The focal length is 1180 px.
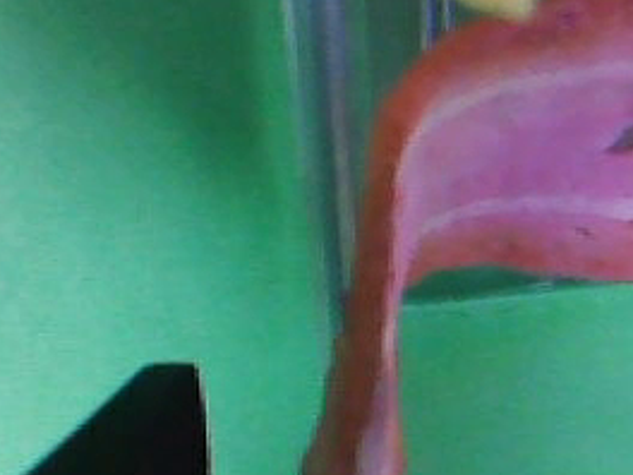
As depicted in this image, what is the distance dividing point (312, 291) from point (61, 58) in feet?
0.165

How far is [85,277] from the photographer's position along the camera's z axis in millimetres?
173

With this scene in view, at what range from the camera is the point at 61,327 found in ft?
0.586

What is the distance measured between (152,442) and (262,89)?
6.4 cm

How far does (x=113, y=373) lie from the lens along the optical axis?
184mm

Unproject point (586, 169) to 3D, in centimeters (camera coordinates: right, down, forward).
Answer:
(3.8, -0.9, 16.2)

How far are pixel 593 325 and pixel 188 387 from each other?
0.288ft

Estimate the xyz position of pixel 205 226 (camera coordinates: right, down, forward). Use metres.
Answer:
(-0.015, -0.002, 0.169)

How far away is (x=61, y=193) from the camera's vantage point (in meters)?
0.165

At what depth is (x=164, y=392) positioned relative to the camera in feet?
0.366

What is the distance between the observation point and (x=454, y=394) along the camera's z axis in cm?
19.1

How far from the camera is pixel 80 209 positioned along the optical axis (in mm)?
167

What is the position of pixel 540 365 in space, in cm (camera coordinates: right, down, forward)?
(3.6, 2.1, 18.9)

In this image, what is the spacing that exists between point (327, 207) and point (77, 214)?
3.4 cm

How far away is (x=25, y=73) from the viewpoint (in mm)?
154

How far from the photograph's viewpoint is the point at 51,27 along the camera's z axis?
150mm

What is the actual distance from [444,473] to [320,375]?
3.2cm
